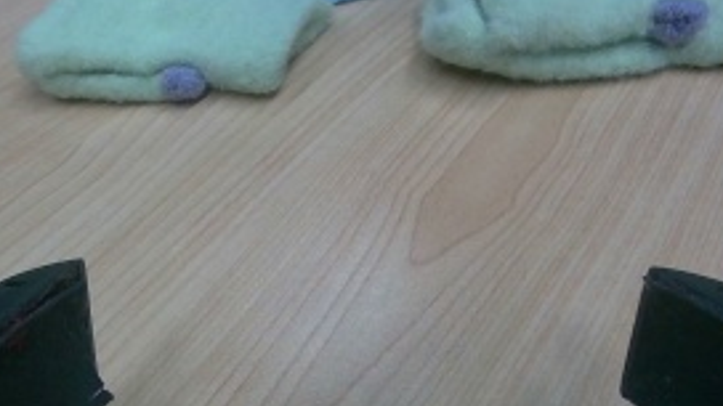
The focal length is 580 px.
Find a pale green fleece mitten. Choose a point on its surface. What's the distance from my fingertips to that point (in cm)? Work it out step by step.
Where the fingertips would meet: pixel (355, 306), depth ≈ 11.4 cm
Pale green fleece mitten: pixel (142, 35), depth ≈ 21.5 cm
Ahead = object depth - fingertip depth = 21.5 - 11.4 = 10.1 cm
Right of the fingertips ≈ -7.1 cm
Down from the fingertips ≈ -9.5 cm
Distance = √(ahead² + right² + down²) = √(10.1² + (-7.1)² + (-9.5)²) = 15.6 cm
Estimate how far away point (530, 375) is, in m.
0.126
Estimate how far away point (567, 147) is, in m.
0.171
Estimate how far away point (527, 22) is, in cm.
18.0
